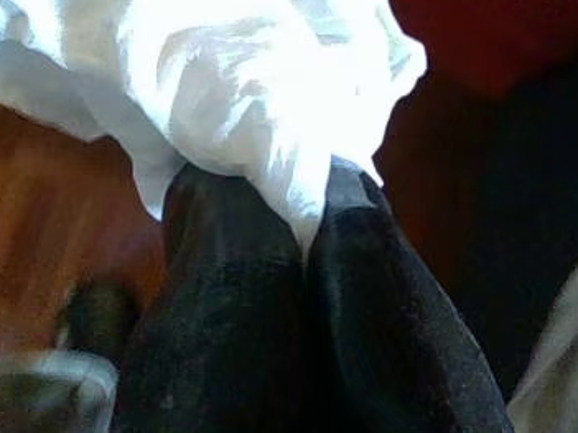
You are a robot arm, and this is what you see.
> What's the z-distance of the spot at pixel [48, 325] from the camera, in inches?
Looks like 26.5 inches.
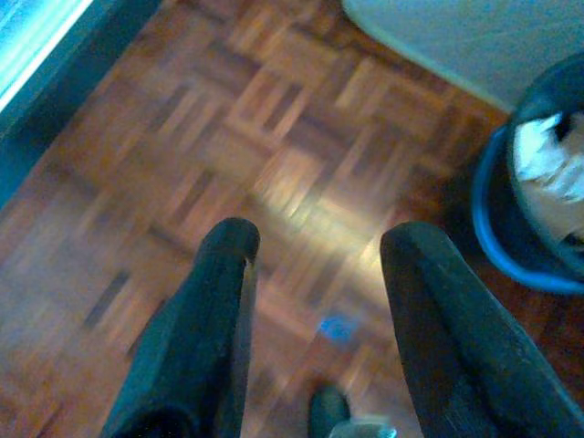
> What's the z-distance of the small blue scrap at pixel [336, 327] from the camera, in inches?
Looks like 26.1 inches.
